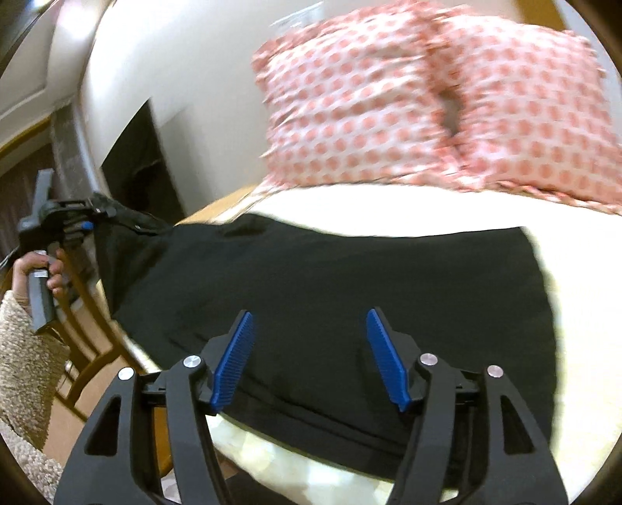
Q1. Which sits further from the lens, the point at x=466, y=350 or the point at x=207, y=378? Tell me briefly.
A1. That would be the point at x=466, y=350.

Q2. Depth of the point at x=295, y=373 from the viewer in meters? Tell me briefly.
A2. Close to 0.134 m.

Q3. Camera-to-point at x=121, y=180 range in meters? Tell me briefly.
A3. Its depth is about 1.063 m.

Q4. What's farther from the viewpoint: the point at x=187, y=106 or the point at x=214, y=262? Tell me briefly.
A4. The point at x=187, y=106 sits farther back.

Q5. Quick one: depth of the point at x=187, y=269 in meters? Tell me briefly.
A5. Maybe 0.279 m.

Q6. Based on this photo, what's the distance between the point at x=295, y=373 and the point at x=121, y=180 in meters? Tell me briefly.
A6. Roughly 1.542 m in a straight line.

